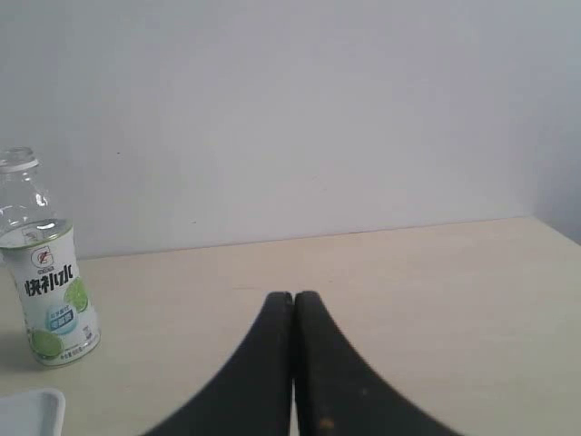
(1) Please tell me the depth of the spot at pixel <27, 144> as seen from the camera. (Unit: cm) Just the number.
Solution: 64.2
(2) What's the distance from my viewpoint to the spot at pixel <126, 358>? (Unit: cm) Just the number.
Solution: 47.7
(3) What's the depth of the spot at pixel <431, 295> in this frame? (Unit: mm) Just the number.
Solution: 543
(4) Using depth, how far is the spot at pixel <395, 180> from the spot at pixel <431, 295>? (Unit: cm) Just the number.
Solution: 21.0
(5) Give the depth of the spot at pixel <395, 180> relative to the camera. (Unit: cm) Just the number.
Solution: 69.3
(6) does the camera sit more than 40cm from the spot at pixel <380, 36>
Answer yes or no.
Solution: Yes
